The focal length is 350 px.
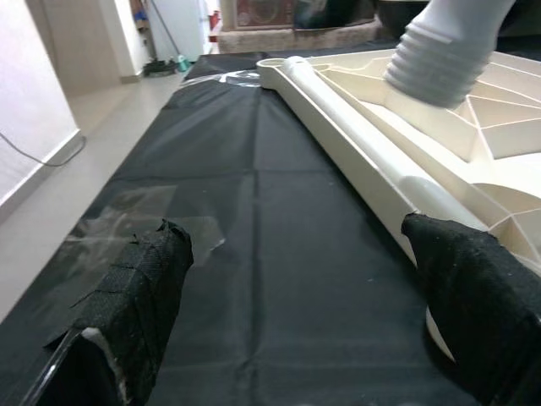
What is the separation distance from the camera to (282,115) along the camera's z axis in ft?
1.53

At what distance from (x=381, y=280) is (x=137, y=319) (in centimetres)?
17.8

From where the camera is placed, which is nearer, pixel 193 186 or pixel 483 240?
pixel 483 240

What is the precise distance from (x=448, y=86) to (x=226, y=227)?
0.18 m

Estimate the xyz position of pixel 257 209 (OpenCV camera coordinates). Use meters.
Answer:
(-0.014, 0.005, 0.288)

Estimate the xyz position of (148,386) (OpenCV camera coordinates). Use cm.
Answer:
(-2.7, 4.0, 7.4)

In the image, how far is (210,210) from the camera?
0.951 ft

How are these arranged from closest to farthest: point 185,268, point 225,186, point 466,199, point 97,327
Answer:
point 97,327
point 185,268
point 466,199
point 225,186

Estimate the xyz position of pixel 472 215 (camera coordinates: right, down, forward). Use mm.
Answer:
(131, 7, 225)

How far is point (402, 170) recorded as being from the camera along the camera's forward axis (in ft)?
0.86

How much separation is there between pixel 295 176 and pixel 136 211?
0.15 meters

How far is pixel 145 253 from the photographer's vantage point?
7.9 centimetres

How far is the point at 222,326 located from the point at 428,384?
10.9 cm

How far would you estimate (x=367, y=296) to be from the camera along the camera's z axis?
0.21m

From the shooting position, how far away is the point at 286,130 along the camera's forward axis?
422 millimetres

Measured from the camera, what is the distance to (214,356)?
0.588 feet

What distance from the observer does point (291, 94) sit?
0.48m

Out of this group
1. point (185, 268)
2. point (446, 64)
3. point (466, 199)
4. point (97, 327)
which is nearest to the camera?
point (97, 327)

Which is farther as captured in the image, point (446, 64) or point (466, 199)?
point (466, 199)

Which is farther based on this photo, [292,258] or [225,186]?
[225,186]

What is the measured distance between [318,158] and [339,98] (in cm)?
9.4

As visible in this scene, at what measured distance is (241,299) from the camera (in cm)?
21.0

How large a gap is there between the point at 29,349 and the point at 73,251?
0.266 feet
